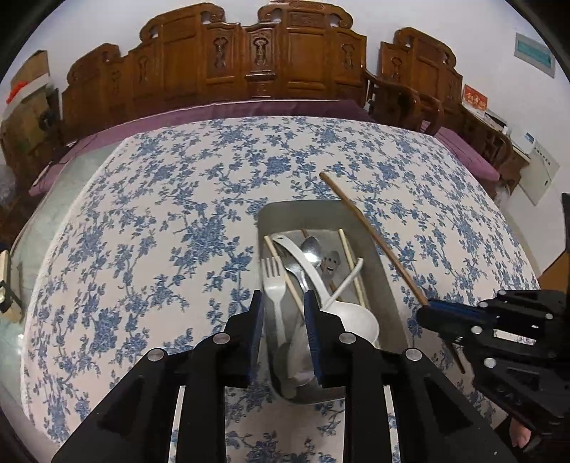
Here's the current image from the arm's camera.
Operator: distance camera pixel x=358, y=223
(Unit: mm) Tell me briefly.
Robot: It's 256 mm away.
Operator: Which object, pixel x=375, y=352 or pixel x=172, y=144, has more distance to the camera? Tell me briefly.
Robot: Pixel x=172, y=144 is more distant.
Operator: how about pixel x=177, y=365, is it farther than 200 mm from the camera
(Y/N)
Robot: N
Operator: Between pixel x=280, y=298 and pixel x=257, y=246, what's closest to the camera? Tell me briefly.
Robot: I'd say pixel x=280, y=298.
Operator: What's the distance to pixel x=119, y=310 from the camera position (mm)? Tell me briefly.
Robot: It's about 210 mm away.
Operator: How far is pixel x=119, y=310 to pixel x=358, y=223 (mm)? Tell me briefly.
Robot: The distance is about 323 mm.
